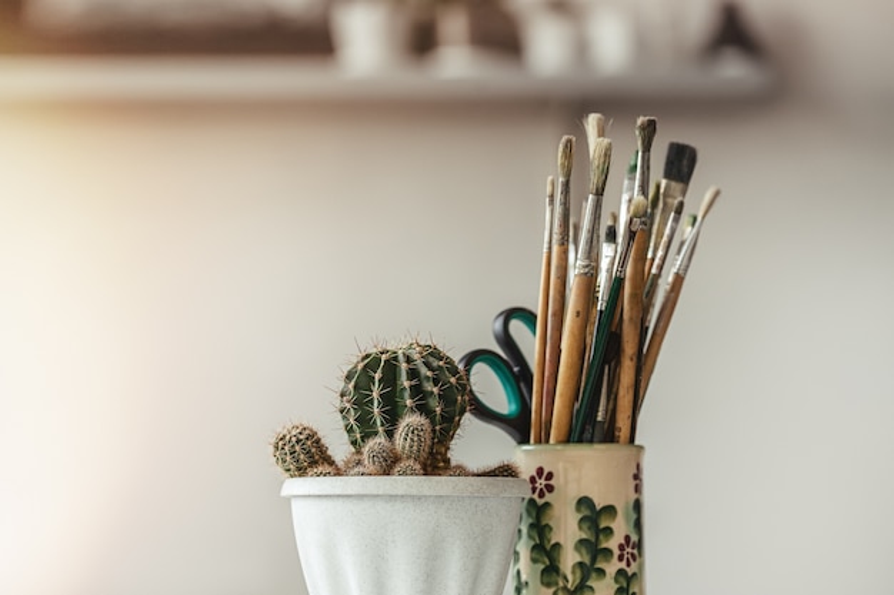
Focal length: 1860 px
The pot rim at pixel column 406, row 487 lies at a distance from the cactus at pixel column 404, row 394 of about 74 millimetres.
In the real scene, the wooden brush handle at pixel column 631, row 341 and the spot at pixel column 606, row 411 are separated by 46 millimetres, point to point.
The paintbrush at pixel column 557, row 284 appears at a camera distance of 1142 millimetres.
The depth of the pot rim at pixel column 406, row 487 is 1025 millimetres.
